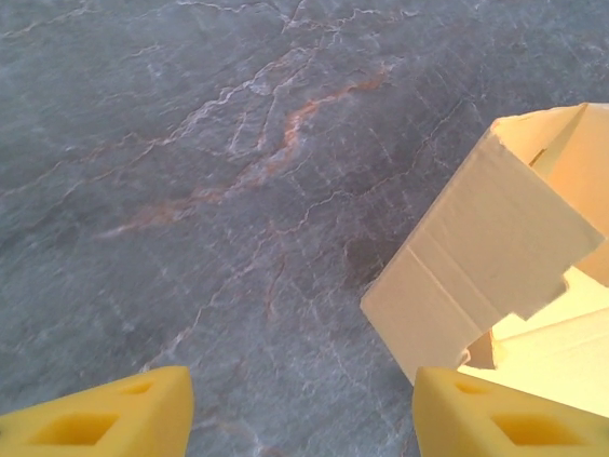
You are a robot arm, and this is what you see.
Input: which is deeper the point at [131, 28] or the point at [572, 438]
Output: point at [131, 28]
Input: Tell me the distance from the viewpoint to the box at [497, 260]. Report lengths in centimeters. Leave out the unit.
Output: 12.1
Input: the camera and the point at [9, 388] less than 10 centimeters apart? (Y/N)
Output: N
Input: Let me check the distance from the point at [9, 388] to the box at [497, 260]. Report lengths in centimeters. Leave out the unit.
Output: 16.1
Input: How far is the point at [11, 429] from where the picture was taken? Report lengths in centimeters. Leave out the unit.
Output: 6.3
